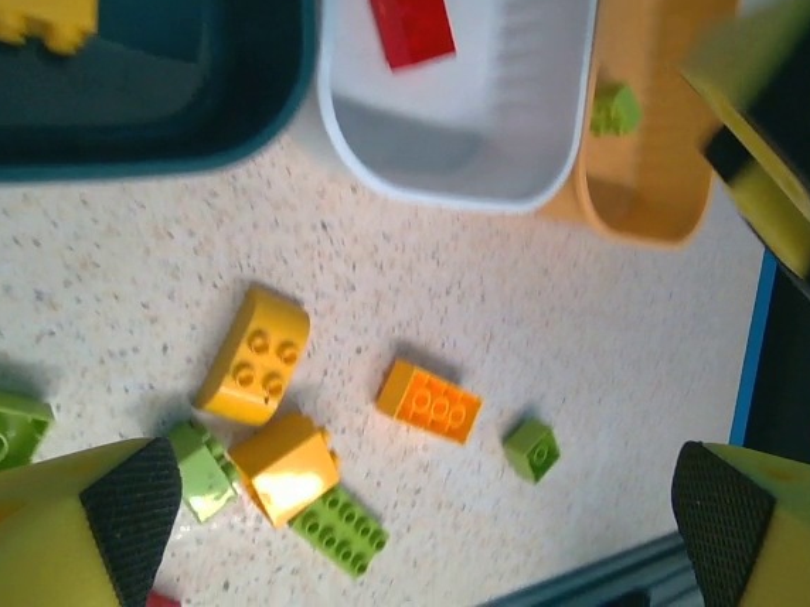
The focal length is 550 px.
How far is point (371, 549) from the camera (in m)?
0.32
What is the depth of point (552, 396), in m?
0.43
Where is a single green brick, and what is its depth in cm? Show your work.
Position in the image: (616, 109)
Endpoints: (613, 135), (621, 82)
Size in pixels = √((621 − 613)² + (135 − 82)²) = 54 px
Physical size ≈ 3.6 cm
Depth = focal length × physical size / size in pixels = 550 × 3.6 / 54 = 36.7 cm
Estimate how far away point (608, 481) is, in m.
0.50
